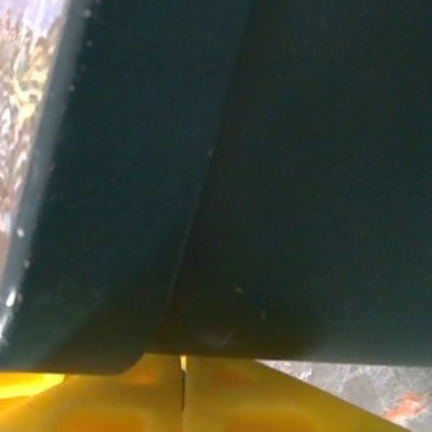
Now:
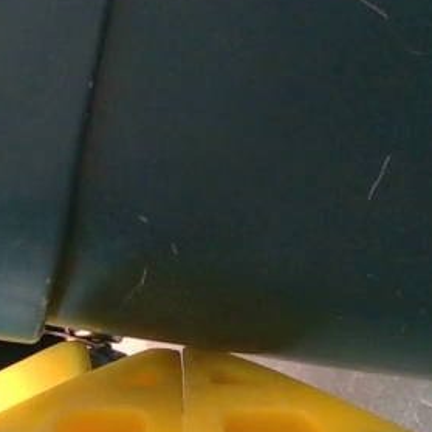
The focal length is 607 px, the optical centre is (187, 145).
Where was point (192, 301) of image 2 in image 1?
moved
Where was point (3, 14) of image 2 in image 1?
moved
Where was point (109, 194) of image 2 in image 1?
moved
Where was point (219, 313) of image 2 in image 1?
moved
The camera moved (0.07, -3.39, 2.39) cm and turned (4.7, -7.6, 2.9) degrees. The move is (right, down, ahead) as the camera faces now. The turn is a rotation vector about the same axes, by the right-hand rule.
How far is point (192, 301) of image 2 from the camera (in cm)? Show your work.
Match in image 1: it moved, so can't triangulate
Depth by eye ≈ 7.0 cm
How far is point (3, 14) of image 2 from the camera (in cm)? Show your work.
Match in image 1: it moved, so can't triangulate
Depth by eye ≈ 6.7 cm
